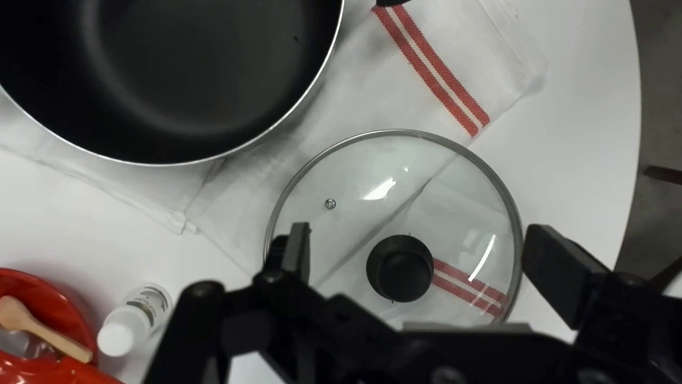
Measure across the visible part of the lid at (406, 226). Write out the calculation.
Actual size ≈ 24.0 cm
Edge pixels: (295, 176), (519, 278)
Apparent size = √((519 − 295)² + (278 − 176)²) = 246 px
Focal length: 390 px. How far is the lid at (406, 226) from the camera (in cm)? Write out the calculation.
Depth = focal length × actual size ÷ apparent size = 390 × 24.0 ÷ 246 = 38.0 cm
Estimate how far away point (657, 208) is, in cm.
126.1
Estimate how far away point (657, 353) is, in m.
0.12
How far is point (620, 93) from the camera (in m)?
0.38
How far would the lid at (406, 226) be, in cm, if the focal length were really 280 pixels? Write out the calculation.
Depth = focal length × actual size ÷ apparent size = 280 × 24.0 ÷ 246 = 27.3 cm
